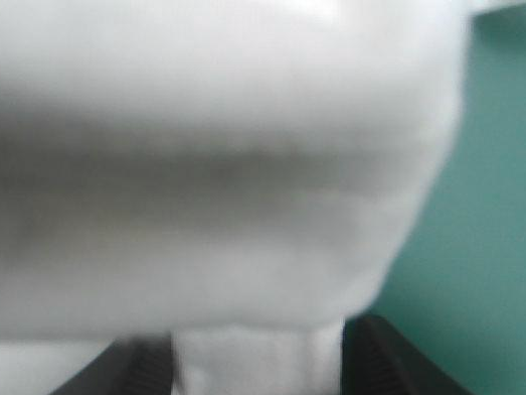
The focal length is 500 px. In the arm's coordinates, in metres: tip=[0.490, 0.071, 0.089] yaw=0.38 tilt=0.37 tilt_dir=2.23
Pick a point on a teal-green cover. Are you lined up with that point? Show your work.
Teal-green cover: at (510, 202)
Going straight down, the gripper lands at: (262, 349)
Offset right in the image ≈ 0.059 m
Offset up in the image ≈ 0.038 m
Image right, in the arm's axes = (cos(yaw), sin(yaw)) = (cos(0.38), sin(0.38)) = (0.929, 0.371)
Image up, in the arm's axes = (-sin(yaw), cos(yaw)) = (-0.371, 0.929)
Move = offset right × image right + offset up × image up = 0.059 × (0.929, 0.371) + 0.038 × (-0.371, 0.929) = (0.041, 0.057) m
New position = tip + move = (0.490, 0.071) + (0.041, 0.057) = (0.531, 0.128) m
Distance to move = √(0.041² + 0.057²) = 0.070 m
Lined up (within 0.02 m)? 0.070 ≥ 0.02, so no
